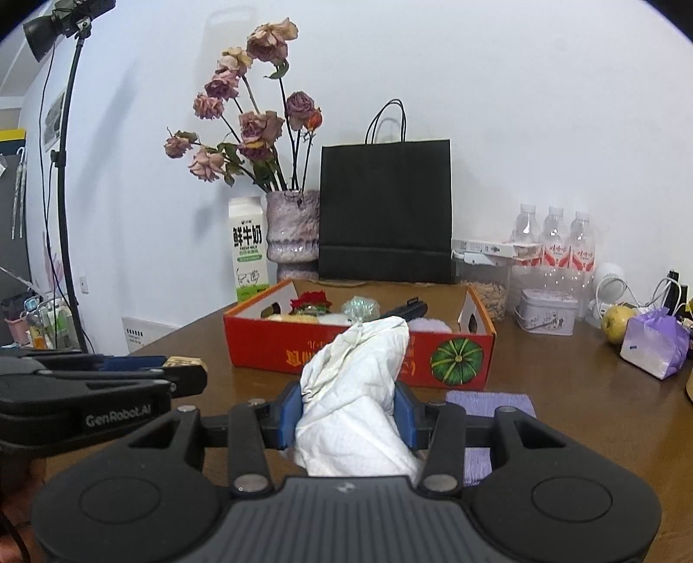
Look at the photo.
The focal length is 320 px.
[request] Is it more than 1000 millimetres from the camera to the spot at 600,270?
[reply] no
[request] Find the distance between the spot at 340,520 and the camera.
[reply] I'd say 4.6 centimetres.
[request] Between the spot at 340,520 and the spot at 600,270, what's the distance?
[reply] About 67.6 centimetres apart.
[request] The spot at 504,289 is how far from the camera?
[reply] It's about 52.6 centimetres away.
